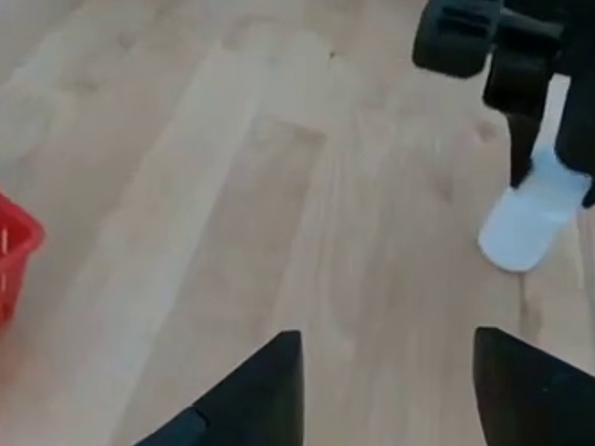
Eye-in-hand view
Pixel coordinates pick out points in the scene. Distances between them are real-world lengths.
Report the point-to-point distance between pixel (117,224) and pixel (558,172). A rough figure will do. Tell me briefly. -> Approximately 0.23 m.
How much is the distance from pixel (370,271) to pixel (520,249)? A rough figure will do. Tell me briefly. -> I'd say 0.09 m.
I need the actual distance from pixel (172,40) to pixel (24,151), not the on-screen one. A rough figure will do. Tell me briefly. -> The distance is about 0.14 m.
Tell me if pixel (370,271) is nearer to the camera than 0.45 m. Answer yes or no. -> Yes.
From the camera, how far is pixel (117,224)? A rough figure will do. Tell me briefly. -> I'd say 0.30 m.
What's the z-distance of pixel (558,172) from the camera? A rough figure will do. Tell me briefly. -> About 0.29 m from the camera.
